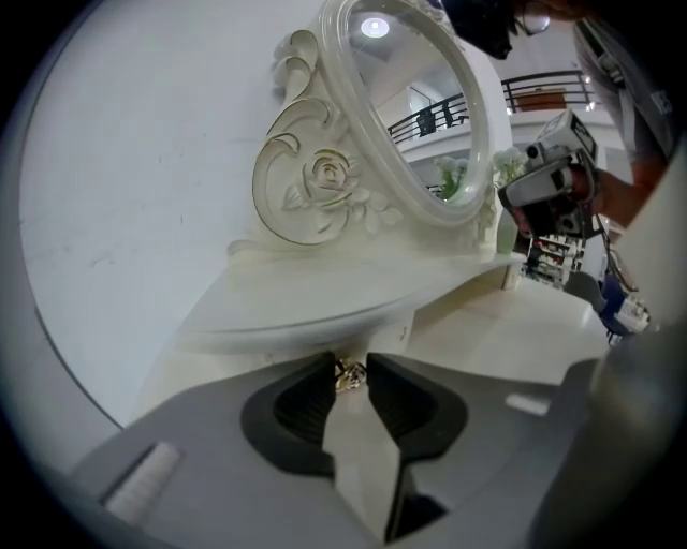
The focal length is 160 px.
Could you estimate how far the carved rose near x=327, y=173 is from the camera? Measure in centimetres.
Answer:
About 21.3 cm
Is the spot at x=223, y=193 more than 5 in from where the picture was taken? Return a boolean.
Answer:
True
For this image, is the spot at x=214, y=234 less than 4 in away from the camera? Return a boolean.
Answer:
False
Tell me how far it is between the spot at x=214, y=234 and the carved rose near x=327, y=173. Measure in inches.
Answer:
About 7.2 in
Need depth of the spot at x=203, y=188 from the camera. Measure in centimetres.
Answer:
About 15.8 cm
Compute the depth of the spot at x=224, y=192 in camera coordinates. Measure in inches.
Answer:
About 6.7 in
